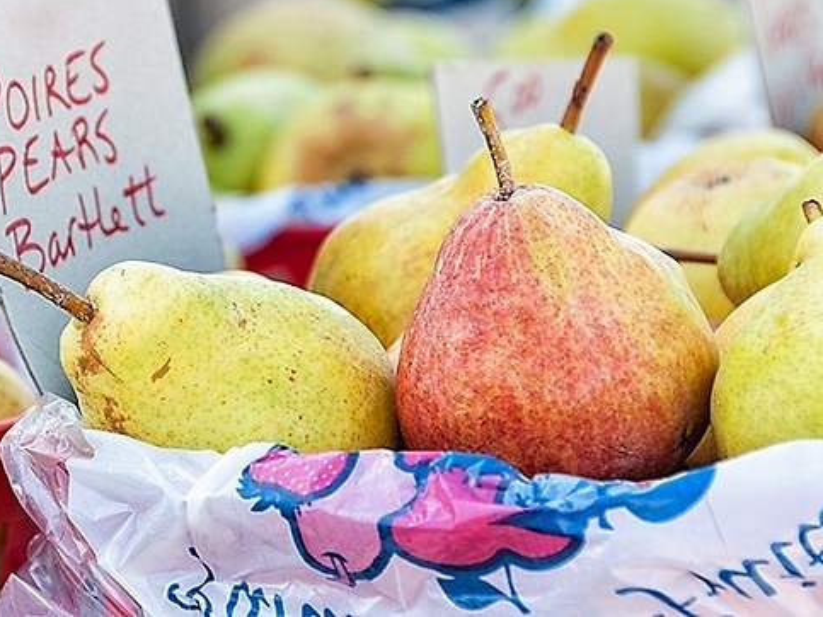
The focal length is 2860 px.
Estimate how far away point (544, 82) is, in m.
0.961
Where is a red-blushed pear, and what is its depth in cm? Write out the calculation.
Pixel: (552, 341)
Edge pixels: (440, 256), (696, 444)
Apparent size = sqrt((696 - 440)^2 + (444 - 256)^2) = 318 px
Physical size: about 7.7 cm
Distance = focal length * physical size / apparent size = 2860 * 7.7 / 318 = 69.3 cm
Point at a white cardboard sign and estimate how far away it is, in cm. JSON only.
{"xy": [70, 111], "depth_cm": 80.2}
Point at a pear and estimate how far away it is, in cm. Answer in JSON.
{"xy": [215, 360], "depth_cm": 70.7}
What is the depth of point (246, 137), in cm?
119.3
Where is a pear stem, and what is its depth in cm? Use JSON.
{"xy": [33, 280], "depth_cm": 71.7}
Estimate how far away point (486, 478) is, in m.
0.665
